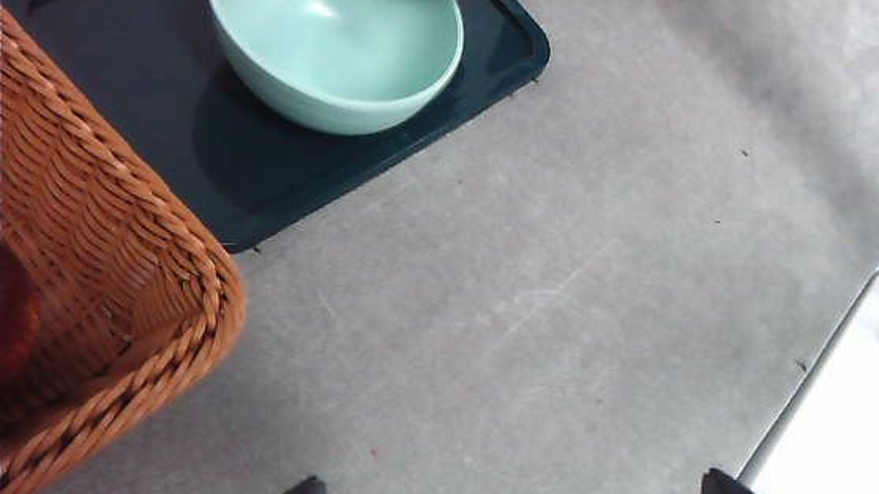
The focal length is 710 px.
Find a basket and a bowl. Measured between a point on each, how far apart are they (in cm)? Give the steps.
Basket: pixel (93, 258), depth: about 28.3 cm
Bowl: pixel (332, 35), depth: about 39.9 cm
Difference across the image: about 14.8 cm
Depth difference = 39.9 - 28.3 = 11.6 cm
Total distance = sqrt(difference across the image^2 + depth difference^2) = sqrt(14.8^2 + 11.6^2) = 18.8 cm
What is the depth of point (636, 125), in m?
0.48
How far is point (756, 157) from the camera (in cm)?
51.8
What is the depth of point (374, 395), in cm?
33.3
